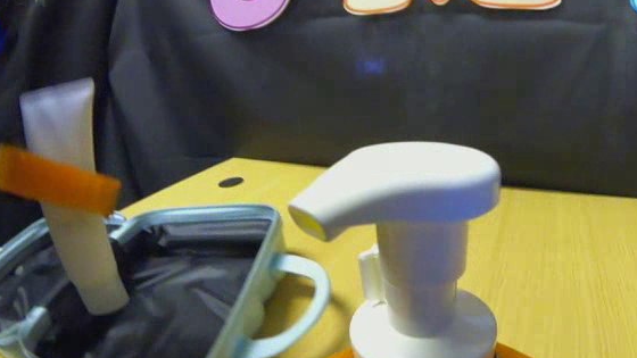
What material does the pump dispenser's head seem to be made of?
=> plastic
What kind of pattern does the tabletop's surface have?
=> wood grain
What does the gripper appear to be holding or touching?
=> a white tube
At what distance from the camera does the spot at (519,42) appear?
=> 46.9 centimeters
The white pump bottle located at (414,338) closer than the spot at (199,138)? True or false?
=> True
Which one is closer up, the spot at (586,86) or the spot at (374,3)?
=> The spot at (586,86)
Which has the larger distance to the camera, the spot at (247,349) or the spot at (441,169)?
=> The spot at (247,349)
